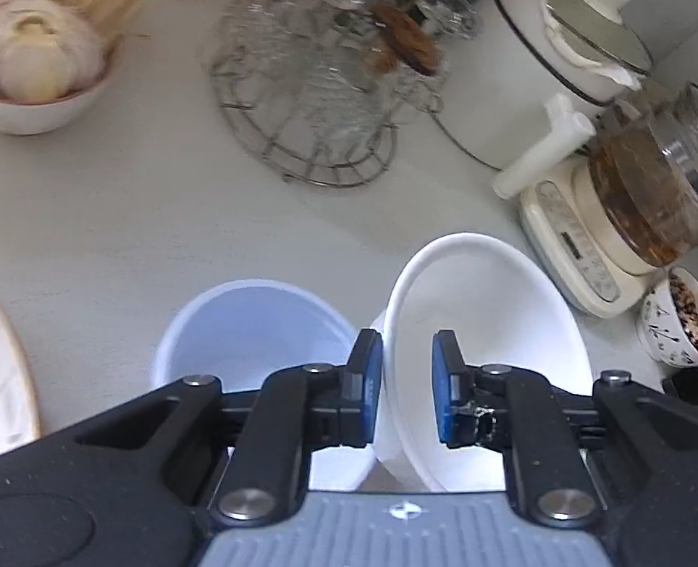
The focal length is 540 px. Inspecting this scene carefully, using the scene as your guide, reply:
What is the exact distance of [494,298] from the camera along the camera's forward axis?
0.216 metres

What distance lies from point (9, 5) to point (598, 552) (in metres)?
0.304

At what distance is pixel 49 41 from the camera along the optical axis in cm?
22.0

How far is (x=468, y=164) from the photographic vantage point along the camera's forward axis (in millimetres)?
529

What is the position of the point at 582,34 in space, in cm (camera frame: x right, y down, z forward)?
(19.9, -21.2, 39.9)

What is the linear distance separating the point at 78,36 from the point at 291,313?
0.186 meters

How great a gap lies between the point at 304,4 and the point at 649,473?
330mm

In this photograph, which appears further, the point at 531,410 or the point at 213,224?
the point at 213,224

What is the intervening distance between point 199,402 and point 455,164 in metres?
0.463

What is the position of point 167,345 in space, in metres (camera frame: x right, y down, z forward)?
(-0.084, 0.030, 0.242)

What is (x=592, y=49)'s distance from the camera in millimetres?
403

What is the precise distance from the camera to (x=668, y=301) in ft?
1.681

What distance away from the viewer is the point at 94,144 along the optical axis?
32.2 centimetres

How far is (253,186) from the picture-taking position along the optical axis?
14.85 inches

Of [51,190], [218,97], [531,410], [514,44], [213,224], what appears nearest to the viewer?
[531,410]

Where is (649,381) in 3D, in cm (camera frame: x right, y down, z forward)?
(33.2, 11.9, 53.8)

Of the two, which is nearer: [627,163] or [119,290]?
[119,290]

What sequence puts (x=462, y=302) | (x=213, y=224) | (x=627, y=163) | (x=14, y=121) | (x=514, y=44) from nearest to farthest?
(x=462, y=302) < (x=14, y=121) < (x=213, y=224) < (x=514, y=44) < (x=627, y=163)

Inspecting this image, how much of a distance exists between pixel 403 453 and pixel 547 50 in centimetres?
40.0

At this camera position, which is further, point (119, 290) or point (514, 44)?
point (514, 44)

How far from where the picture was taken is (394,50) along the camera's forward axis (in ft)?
0.987

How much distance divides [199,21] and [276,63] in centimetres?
14.8

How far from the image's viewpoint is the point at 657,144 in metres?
0.459
